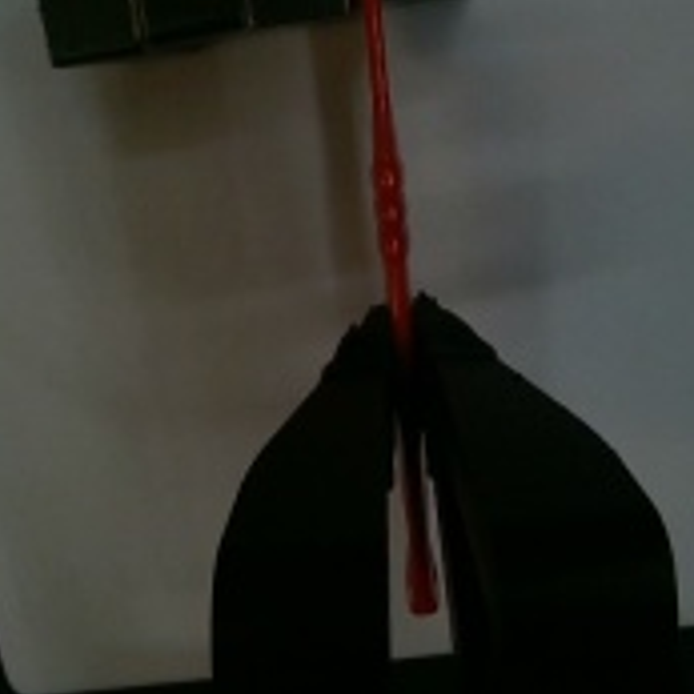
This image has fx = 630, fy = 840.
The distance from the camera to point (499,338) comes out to 0.180 m.
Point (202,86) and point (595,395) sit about 0.129 m from each other.
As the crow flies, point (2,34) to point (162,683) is 0.166 m.
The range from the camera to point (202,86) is 0.170 m.
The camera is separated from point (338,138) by 0.169 m.
